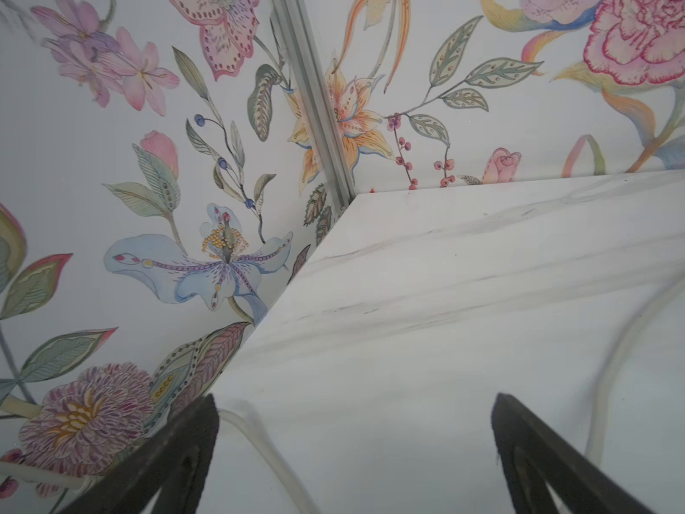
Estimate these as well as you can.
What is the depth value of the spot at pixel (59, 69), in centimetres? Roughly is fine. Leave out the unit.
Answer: 23
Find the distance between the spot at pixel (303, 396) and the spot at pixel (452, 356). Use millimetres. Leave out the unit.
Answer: 123
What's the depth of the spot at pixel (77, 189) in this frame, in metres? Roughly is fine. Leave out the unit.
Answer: 0.25
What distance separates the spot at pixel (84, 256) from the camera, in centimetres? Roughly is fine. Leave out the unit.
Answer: 25
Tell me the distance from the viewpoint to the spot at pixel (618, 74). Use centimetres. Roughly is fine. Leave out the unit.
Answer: 32
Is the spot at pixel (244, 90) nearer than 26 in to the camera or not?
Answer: Yes.
